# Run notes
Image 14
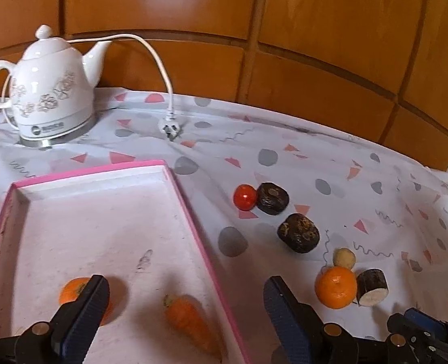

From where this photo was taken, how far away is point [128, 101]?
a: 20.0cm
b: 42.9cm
b
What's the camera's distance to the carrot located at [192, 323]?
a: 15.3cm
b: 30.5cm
a
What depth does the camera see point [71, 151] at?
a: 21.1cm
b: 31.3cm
b
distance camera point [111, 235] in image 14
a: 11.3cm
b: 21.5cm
b
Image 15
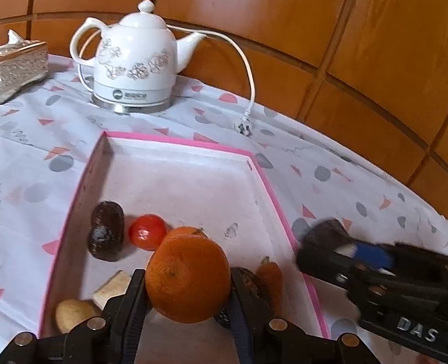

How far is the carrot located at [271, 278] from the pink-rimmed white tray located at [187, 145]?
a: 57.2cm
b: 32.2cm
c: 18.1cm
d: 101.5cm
c
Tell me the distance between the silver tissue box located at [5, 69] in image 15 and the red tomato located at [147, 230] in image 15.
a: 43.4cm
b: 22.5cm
a
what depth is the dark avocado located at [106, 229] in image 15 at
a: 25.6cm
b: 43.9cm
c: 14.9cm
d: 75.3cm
c
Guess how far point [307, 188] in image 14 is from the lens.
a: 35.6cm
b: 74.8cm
a
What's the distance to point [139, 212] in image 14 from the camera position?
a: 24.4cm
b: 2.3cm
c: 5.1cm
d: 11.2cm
a
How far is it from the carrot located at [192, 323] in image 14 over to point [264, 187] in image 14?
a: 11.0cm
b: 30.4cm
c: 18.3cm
c
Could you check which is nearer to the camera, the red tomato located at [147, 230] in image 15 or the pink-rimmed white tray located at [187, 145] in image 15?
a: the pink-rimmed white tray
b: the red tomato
b
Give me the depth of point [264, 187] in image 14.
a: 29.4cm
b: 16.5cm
a
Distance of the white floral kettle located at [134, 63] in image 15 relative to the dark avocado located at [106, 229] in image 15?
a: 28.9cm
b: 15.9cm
a
